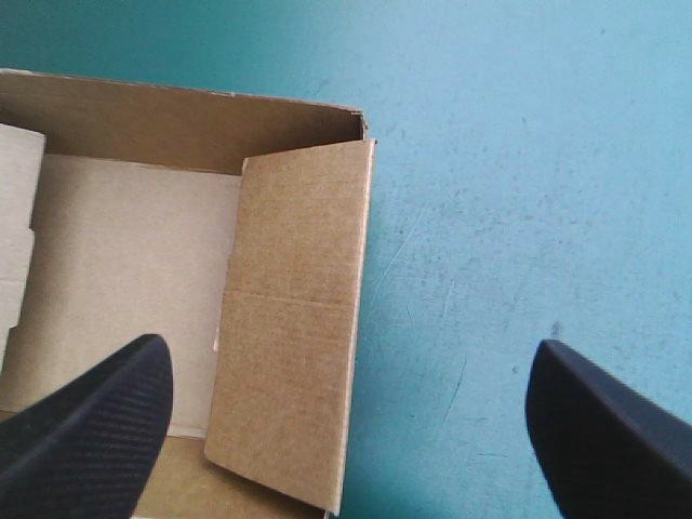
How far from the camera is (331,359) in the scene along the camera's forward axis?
0.25 metres

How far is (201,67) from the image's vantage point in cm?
39.4

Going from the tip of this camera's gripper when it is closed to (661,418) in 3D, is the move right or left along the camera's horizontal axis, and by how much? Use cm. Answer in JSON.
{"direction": "right", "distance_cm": 5.0}

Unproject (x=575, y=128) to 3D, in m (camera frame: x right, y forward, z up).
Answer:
(0.161, 0.375, 0.074)

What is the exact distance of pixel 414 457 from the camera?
342 millimetres

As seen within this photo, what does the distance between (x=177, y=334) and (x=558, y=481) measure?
0.969 feet

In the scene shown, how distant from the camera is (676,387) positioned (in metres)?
0.34

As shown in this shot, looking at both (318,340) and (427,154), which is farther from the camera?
(427,154)

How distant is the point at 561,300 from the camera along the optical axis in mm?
355

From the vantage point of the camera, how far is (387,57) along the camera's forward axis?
0.39 metres

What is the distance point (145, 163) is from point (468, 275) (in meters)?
0.24

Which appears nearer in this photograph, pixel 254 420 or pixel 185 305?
pixel 254 420

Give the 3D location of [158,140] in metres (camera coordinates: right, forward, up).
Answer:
(-0.117, 0.338, 0.060)

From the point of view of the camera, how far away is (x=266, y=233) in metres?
0.29

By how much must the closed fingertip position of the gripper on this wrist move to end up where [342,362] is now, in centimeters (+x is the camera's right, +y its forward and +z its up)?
(-0.3, 12.3, -2.7)

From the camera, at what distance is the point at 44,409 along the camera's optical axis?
8.6 centimetres

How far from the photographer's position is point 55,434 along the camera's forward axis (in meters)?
0.08

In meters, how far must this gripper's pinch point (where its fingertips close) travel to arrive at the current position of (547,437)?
0.04

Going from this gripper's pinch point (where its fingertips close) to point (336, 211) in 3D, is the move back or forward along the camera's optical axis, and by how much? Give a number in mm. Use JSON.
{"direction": "forward", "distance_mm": 140}

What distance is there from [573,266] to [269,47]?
0.27 meters

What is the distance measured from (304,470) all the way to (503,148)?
0.25 meters

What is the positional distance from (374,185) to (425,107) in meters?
0.07

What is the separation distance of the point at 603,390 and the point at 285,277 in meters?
0.20

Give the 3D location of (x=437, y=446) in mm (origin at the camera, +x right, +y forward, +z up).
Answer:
(59, 342, -135)

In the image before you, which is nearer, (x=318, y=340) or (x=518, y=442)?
(x=318, y=340)
